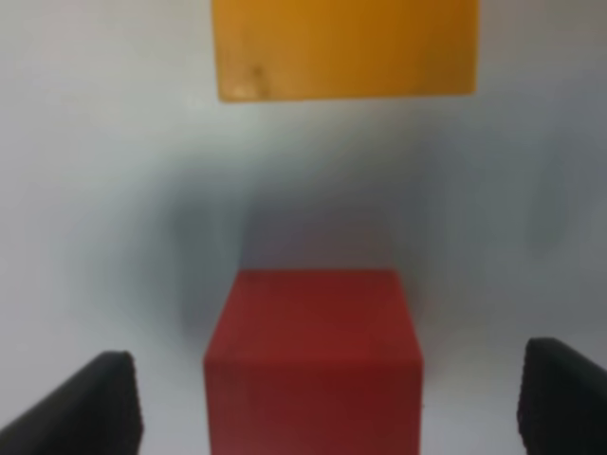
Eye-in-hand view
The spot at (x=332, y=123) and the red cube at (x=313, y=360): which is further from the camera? spot at (x=332, y=123)
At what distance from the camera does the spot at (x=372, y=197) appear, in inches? 5.2
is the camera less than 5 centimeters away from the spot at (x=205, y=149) No.
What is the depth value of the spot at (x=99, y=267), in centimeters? 13.8
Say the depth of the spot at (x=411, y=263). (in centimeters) 13.6
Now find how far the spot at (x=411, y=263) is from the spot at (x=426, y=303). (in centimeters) 1.1
